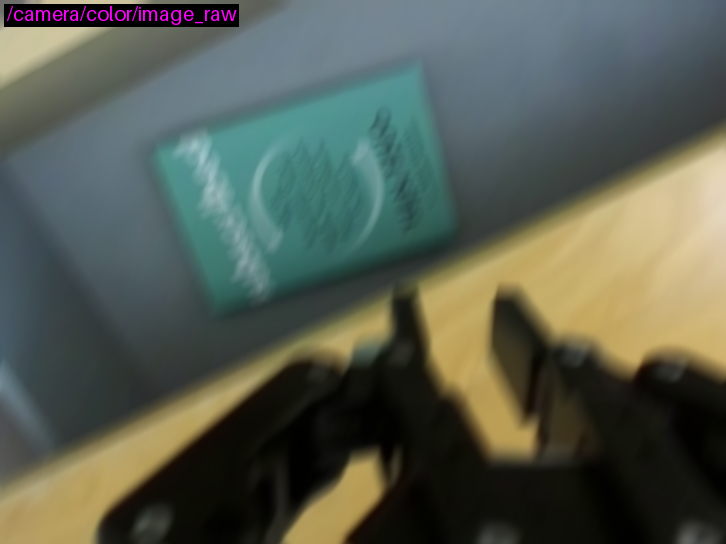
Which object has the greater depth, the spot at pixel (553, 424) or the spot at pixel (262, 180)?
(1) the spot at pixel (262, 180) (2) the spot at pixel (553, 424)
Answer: 1
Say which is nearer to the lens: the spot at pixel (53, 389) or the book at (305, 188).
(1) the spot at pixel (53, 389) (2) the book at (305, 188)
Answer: 1
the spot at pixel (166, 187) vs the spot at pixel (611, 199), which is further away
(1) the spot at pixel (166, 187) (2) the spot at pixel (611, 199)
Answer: 1
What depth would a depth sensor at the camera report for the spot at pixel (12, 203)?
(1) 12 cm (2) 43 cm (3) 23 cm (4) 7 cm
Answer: 2
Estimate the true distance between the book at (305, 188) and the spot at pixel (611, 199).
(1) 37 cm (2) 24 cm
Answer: 2
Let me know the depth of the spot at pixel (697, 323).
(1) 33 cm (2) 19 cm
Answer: 1
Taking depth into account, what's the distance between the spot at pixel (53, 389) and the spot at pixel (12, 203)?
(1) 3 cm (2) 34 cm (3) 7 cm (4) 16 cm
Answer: 4
